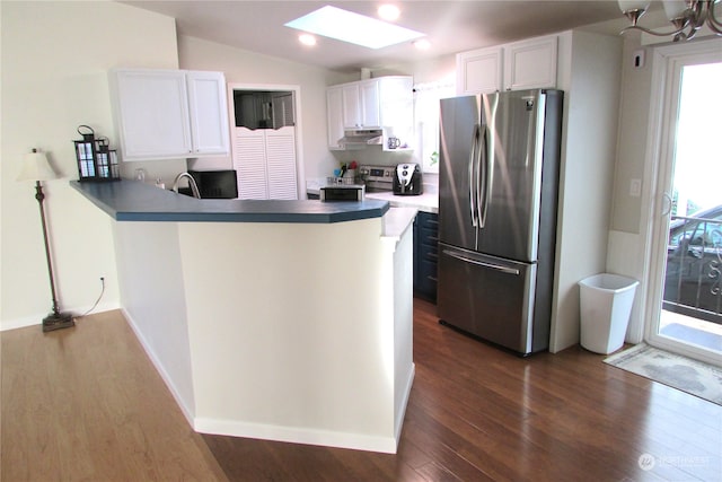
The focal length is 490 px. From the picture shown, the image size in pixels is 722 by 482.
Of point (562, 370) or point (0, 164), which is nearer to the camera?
point (562, 370)

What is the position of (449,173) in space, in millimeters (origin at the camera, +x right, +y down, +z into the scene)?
(663, -507, 3660)

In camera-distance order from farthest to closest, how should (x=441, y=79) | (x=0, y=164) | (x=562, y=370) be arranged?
(x=441, y=79) > (x=0, y=164) > (x=562, y=370)

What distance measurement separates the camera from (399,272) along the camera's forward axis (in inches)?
98.8

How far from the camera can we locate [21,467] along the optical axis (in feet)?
7.50

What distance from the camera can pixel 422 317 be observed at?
163 inches

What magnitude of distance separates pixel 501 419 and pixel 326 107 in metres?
4.15

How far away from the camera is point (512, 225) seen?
327cm

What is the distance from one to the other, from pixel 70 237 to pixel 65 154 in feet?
2.32

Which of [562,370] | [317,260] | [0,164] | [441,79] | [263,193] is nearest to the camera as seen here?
[317,260]

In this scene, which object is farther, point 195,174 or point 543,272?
point 195,174

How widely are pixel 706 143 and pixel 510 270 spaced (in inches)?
57.9

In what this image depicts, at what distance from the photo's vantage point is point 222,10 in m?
3.93

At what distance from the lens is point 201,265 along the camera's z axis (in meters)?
2.34

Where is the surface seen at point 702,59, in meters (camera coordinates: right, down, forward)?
(2.13, -1.13, 3.05)

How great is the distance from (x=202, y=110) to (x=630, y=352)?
3899 mm

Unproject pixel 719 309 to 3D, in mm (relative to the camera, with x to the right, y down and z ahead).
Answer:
(2379, 457, 3248)

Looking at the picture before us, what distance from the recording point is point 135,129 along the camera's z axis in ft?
13.2

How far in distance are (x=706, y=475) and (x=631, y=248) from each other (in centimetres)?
170

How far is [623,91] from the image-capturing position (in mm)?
3391

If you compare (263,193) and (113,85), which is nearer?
(113,85)

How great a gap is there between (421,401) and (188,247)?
5.08 feet

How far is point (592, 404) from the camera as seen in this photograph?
9.07 ft
